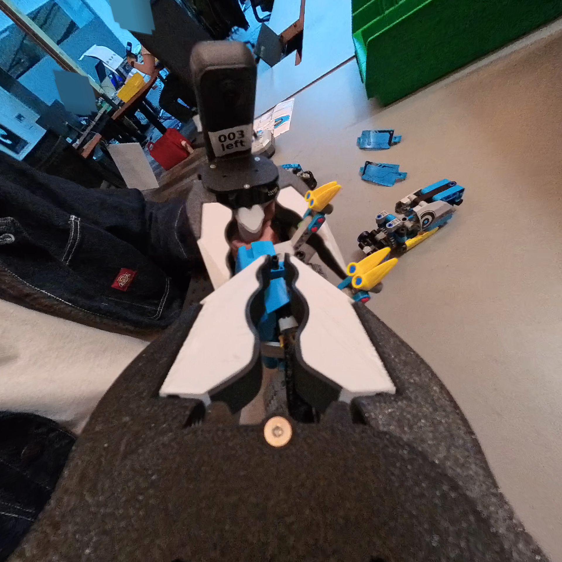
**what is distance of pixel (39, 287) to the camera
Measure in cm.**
29.6cm

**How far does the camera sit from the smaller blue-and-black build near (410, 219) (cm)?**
25.5cm

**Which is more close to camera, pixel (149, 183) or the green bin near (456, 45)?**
the green bin near (456, 45)

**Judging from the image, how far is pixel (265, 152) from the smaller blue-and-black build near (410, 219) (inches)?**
14.4in

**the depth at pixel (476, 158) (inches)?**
10.9in

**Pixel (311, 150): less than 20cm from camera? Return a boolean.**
false

